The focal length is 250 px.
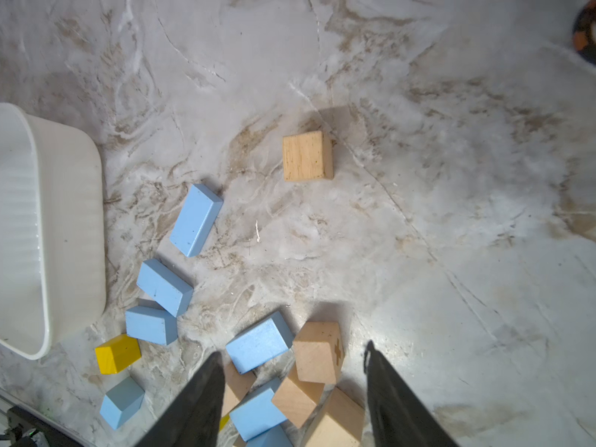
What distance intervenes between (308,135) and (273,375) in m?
0.201

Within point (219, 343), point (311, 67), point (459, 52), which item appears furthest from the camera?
point (219, 343)

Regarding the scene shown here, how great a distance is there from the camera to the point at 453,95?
163 mm

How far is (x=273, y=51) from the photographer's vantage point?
0.668 ft

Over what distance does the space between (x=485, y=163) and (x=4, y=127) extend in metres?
0.487

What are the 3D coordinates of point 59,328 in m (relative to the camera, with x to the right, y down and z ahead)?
(-0.247, 0.102, 0.258)

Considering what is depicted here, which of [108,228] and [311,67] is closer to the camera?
[311,67]

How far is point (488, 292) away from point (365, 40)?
0.182 m

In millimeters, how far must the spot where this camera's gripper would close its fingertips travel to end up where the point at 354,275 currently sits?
113

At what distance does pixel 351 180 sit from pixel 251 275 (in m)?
0.120

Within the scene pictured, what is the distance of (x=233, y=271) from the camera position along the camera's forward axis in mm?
240

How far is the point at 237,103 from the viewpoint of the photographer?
0.221m

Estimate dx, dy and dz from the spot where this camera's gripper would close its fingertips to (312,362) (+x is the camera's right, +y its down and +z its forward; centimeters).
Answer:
(1.1, 4.5, 9.0)

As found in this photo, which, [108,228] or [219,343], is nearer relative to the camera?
[219,343]

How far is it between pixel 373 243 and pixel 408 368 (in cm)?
9.2

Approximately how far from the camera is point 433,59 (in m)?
0.165

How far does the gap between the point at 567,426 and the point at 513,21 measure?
0.234m

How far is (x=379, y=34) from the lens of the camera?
0.175 meters

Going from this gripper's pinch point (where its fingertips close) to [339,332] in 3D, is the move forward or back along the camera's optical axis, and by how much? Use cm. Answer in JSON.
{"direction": "forward", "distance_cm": 10.6}

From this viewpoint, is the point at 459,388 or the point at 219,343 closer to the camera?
the point at 459,388

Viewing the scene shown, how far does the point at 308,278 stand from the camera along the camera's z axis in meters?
0.212

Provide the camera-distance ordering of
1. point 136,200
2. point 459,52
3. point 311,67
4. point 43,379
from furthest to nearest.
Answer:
point 43,379, point 136,200, point 311,67, point 459,52

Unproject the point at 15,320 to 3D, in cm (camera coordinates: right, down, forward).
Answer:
(-35.0, 11.2, 30.7)

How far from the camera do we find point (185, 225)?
23.7cm

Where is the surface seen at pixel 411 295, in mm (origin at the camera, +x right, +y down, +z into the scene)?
(83, 49, 184)

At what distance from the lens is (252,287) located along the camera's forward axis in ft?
0.767

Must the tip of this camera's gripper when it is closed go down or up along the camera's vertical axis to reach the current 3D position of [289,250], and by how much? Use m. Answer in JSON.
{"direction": "up", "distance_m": 0.028}
